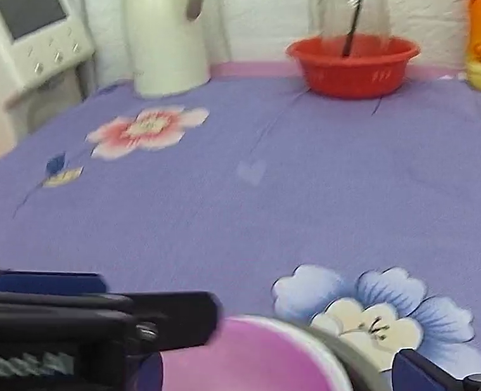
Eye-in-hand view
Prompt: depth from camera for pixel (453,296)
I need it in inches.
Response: Close to 10.9 in.

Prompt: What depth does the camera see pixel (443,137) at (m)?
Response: The camera is 0.482 m from pixel (443,137).

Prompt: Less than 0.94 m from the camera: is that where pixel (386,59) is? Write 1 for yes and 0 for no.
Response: 1

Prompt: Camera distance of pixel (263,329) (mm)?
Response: Roughly 206 mm from the viewpoint.

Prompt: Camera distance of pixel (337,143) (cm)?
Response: 49.8 cm from the camera.

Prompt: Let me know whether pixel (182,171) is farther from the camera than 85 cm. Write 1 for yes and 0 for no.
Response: 0

